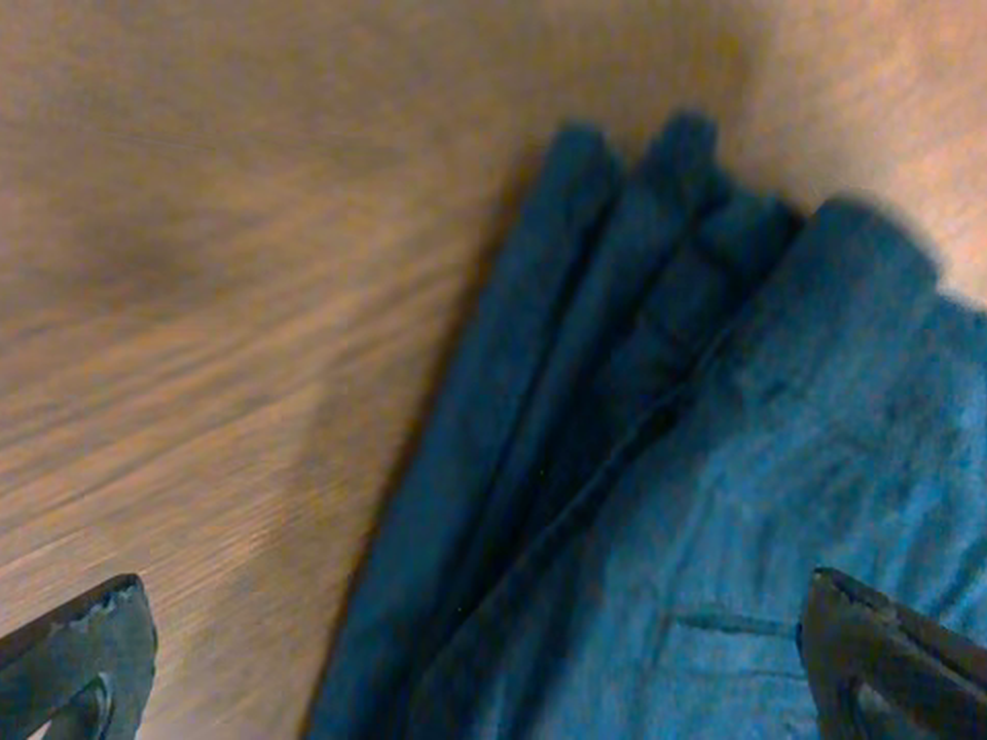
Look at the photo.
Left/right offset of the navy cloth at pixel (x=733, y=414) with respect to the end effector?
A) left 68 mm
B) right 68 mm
B
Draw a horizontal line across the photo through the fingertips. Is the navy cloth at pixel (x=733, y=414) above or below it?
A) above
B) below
A
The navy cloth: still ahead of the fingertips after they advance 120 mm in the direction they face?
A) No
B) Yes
A
